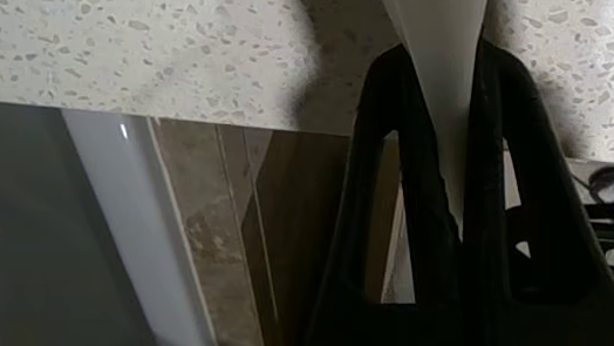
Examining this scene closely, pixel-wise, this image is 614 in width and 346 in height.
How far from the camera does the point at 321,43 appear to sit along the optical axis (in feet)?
0.826

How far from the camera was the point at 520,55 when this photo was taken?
23.8cm

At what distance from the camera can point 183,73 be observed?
27.7cm

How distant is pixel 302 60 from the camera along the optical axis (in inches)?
10.20

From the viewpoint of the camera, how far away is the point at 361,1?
0.235 meters

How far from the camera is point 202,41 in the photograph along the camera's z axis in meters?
0.263

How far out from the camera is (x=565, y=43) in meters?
0.231

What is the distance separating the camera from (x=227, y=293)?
3.013 feet

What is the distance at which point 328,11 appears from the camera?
0.241 metres

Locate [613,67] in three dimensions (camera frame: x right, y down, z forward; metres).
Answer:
(0.098, -0.034, 0.233)
